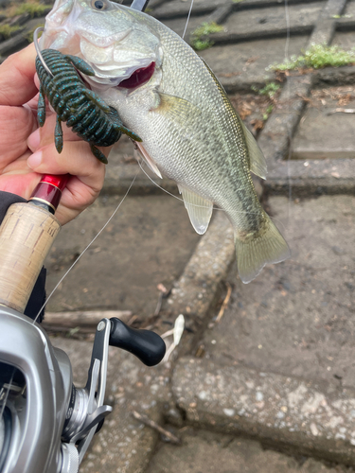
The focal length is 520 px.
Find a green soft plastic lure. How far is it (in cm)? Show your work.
Location: (77, 103)
Edges: (37, 56), (109, 145)
Span in pixels = √((109 - 37)² + (145 - 56)²) = 114 px
Real span ≈ 6.5 cm
Depth = focal length × real span / span in pixels = 520 × 6.5 / 114 = 29.6 cm
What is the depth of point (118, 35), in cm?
31.9
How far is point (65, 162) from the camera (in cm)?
35.0
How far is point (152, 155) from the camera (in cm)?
33.9
